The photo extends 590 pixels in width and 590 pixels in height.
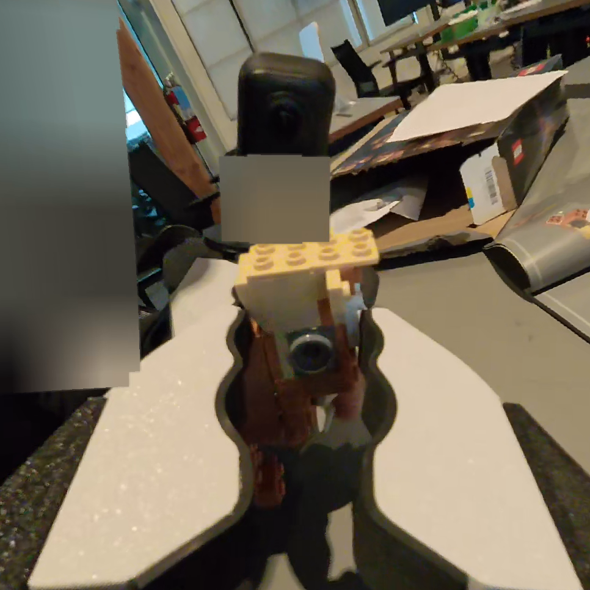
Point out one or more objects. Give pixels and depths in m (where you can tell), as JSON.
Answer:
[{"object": "assembly", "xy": [307, 335], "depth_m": 0.126}, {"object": "tan plate", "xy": [310, 256]}, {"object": "open cardboard box", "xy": [482, 148]}]

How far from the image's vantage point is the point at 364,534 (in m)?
0.071

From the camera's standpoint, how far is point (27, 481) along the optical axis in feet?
0.242

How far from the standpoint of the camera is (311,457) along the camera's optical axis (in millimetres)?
308

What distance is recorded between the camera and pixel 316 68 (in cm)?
23.6

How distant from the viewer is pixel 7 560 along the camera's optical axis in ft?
0.204

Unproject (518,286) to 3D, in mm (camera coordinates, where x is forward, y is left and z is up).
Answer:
(373, -171, 4)

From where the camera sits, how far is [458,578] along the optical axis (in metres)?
0.060

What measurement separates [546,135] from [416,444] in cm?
58.7

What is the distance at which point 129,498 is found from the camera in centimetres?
7.1

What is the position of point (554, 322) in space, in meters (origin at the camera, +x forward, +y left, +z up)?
(0.317, -0.171, -0.021)

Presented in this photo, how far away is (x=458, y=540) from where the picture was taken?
6.4cm
